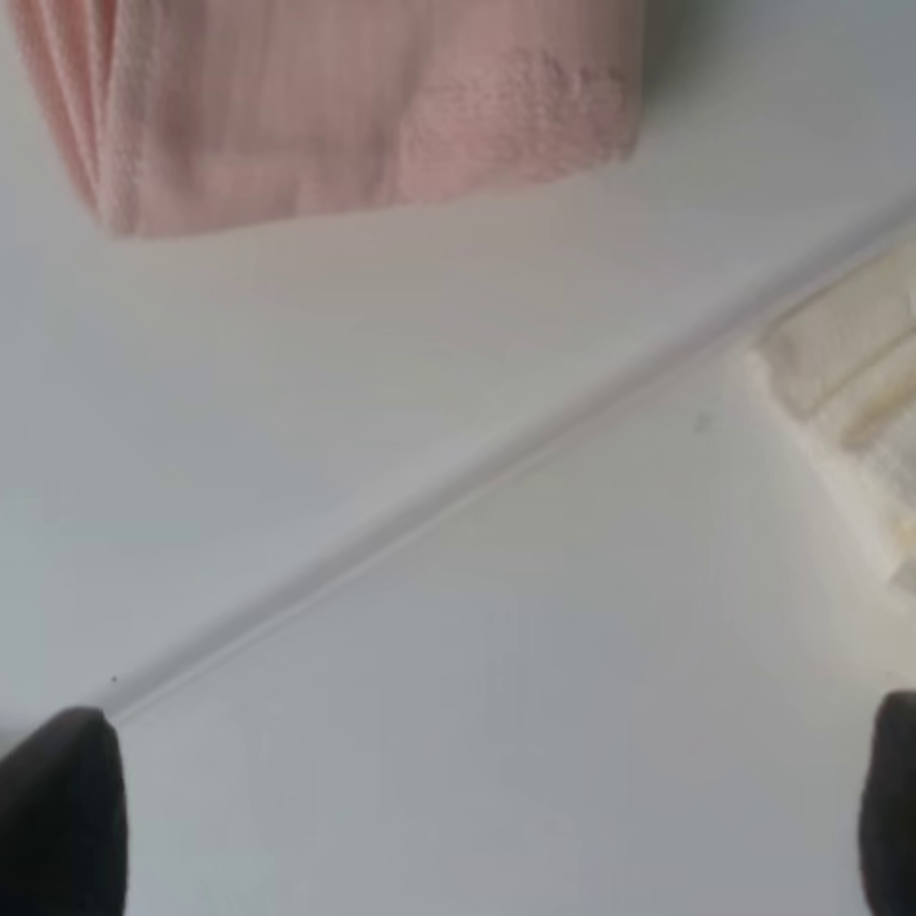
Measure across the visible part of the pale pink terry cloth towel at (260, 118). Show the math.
True span: about 11.4 cm
Edges: (48, 118), (638, 118)
Span in the image = 638 - 48 = 590 px
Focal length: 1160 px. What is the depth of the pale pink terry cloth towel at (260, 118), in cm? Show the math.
Distance from the camera = focal length * true span / span in the image = 1160 * 11.4 / 590 = 22.4 cm
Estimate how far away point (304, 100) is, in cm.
21.4
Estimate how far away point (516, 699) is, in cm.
29.7
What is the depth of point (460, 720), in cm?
29.7
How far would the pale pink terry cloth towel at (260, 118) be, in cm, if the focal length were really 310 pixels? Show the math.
Distance from the camera = focal length * true span / span in the image = 310 * 11.4 / 590 = 6.0 cm
